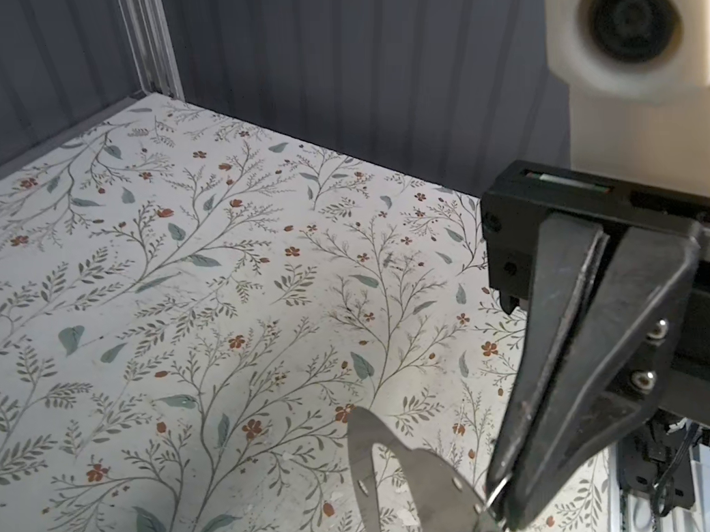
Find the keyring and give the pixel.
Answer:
(435, 500)

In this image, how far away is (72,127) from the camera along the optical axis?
2.457ft

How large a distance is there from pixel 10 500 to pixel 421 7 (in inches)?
23.50

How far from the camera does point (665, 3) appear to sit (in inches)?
3.04

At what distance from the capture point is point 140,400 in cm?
43.6

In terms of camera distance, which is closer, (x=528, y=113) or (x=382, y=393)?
(x=382, y=393)

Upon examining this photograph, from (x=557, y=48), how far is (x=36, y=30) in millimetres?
734

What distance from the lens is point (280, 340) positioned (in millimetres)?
480

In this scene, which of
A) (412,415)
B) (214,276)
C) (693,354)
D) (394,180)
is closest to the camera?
(693,354)

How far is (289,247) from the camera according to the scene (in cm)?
57.2

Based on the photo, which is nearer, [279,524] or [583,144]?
[583,144]

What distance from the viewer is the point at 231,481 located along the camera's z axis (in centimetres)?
38.6

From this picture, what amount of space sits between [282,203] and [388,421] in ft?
1.03

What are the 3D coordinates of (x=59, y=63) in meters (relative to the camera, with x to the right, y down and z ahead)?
(-0.351, -0.233, 0.708)

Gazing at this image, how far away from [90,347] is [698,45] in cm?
50.3

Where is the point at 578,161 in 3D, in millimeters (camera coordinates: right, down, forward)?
(75, -33, 144)

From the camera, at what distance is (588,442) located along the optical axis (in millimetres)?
120

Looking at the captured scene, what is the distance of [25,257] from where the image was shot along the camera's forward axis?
549mm
